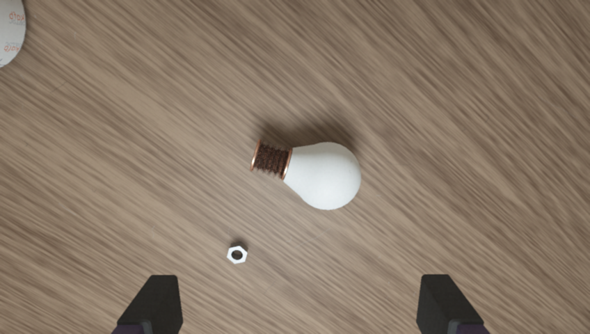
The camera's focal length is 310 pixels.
Along the approach vector, what's the offset from the TCP to the bulb at column 313, row 172? Reply in plain English.
Answer: Approx. 11.3 centimetres.
would 40 centimetres of forward travel leave the gripper short of the nut at column 236, row 257
Answer: no
Relative to my fingertips, how far to the side is the bulb at column 313, row 172? Reply in plain English.
Answer: It comes to 1.0 centimetres right.
how much left or right till im lined up with the nut at column 236, row 257
Reply in plain English.
Answer: It's 5.6 centimetres left.
